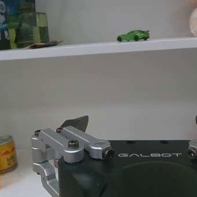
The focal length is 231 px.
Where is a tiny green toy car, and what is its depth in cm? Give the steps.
Position in the image: (133, 35)
Endpoints: (117, 36), (149, 34)
Span in pixels = √((149 - 117)² + (36 - 34)²) = 32 px
Real span ≈ 7.8 cm
Depth = focal length · real span / span in pixels = 231 · 7.8 / 32 = 56.3 cm
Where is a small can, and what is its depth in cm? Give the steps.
Position in the image: (4, 153)
Endpoints: (3, 136), (9, 171)
Span in pixels = √((9 - 3)² + (171 - 136)²) = 36 px
Real span ≈ 9.9 cm
Depth = focal length · real span / span in pixels = 231 · 9.9 / 36 = 63.5 cm
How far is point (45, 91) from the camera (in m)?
0.748
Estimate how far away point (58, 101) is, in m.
0.750
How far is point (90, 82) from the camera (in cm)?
73.2
